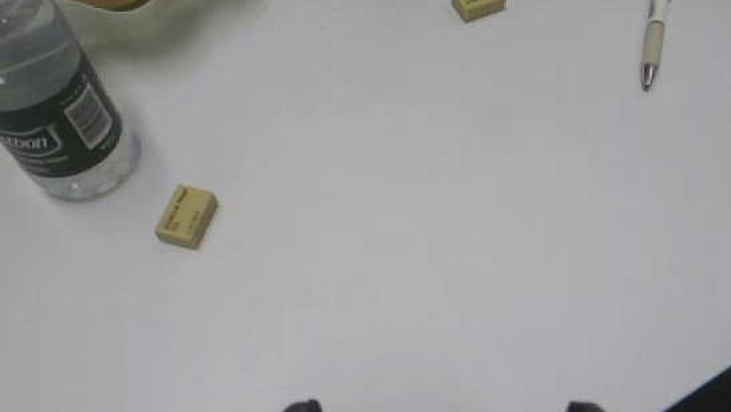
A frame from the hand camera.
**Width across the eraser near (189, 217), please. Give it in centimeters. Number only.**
2.4

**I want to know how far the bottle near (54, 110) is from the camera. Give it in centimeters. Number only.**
31.8

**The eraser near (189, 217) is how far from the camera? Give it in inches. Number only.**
14.2

